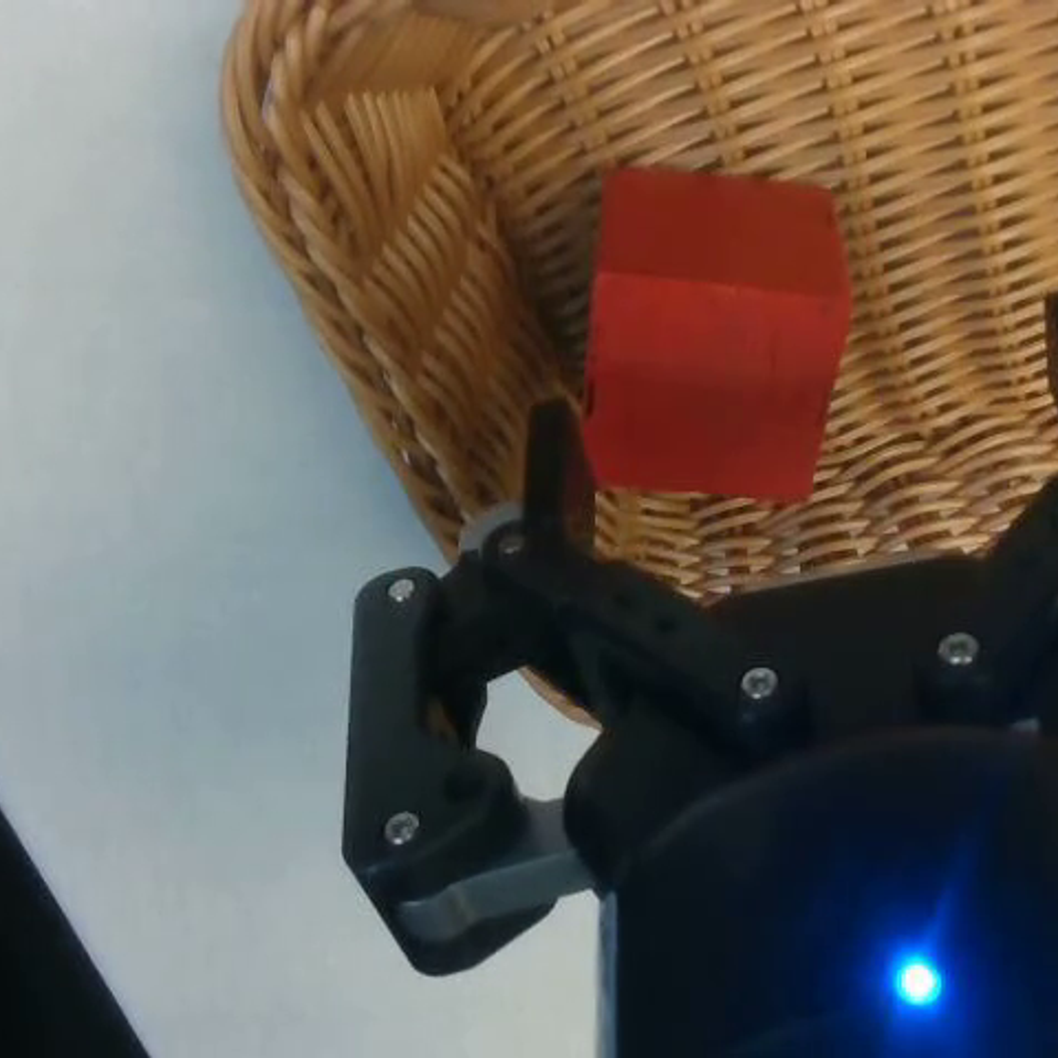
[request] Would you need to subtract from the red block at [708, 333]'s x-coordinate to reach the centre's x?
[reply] yes
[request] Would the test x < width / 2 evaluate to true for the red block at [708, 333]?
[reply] no
